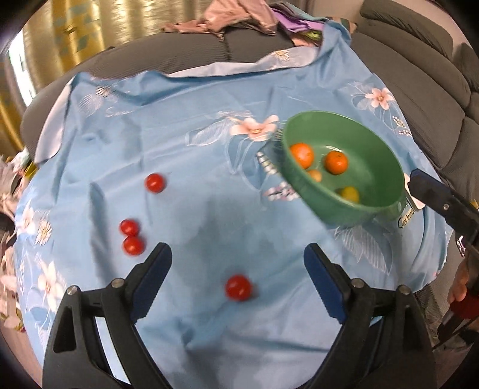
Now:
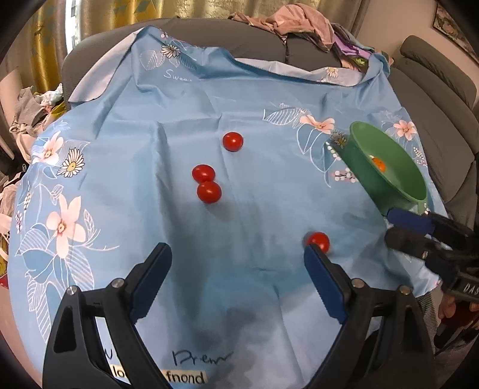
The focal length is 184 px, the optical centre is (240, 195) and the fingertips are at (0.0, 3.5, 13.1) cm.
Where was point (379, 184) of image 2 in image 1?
[319, 199]
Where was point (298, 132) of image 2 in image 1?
[228, 148]
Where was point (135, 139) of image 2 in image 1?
[79, 202]
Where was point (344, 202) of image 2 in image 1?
[278, 228]
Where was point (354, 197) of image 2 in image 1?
[291, 219]
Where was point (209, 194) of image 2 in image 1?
[132, 250]
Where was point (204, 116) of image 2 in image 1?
[126, 163]
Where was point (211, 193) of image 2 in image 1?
[133, 249]
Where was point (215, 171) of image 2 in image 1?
[139, 221]
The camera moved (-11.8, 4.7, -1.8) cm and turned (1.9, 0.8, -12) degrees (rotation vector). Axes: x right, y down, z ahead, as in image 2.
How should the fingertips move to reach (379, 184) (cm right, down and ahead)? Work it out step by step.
Match in image 1: (319, 199)
Lens distortion: too large to triangulate
Depth by eye ≈ 21.2 cm
Right of the camera ≈ 20.4 cm
Down from the camera ≈ -1.6 cm
From the fingertips = (right, down, depth) - fingertips = (20.4, -1.6, 21.2) - (0.0, 3.5, 13.1) = (20.4, -5.1, 8.1) cm
Between the fingers? no
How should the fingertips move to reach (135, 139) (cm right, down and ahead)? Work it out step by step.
Match in image 1: (79, 202)
Lens distortion: too large to triangulate
Depth by eye ≈ 23.8 cm
Right of the camera ≈ -15.9 cm
Down from the camera ≈ -8.5 cm
From the fingertips = (right, down, depth) - fingertips = (-15.9, -8.5, 23.8) - (0.0, 3.5, 13.1) = (-15.9, -12.0, 10.7) cm
Between the fingers? no
